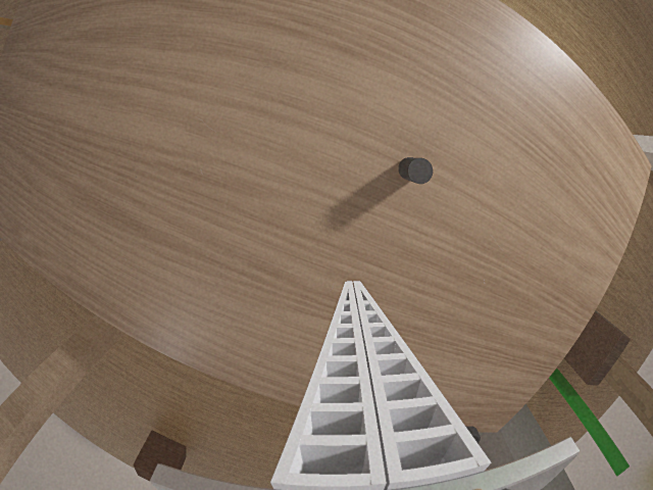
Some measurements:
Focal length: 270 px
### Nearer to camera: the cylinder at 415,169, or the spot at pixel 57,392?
the cylinder at 415,169

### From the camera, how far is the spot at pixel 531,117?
207 millimetres

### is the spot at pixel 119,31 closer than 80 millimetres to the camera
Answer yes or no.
no

